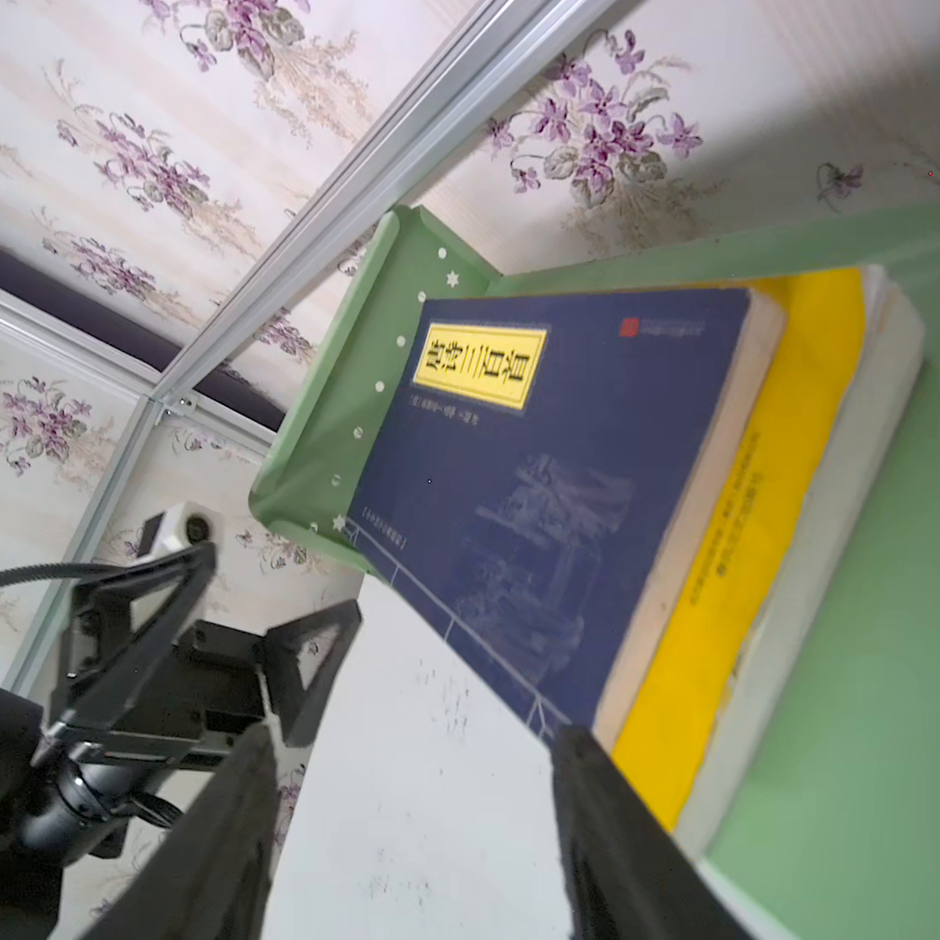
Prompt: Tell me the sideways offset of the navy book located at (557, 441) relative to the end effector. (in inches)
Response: Best guess: 2.1 in to the right.

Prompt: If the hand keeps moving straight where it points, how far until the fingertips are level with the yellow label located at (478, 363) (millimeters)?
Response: 178 mm from the fingertips.

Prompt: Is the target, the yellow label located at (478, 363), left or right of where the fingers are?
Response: My answer: right.

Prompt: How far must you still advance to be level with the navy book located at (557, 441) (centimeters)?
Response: I'd say 11.3 cm.

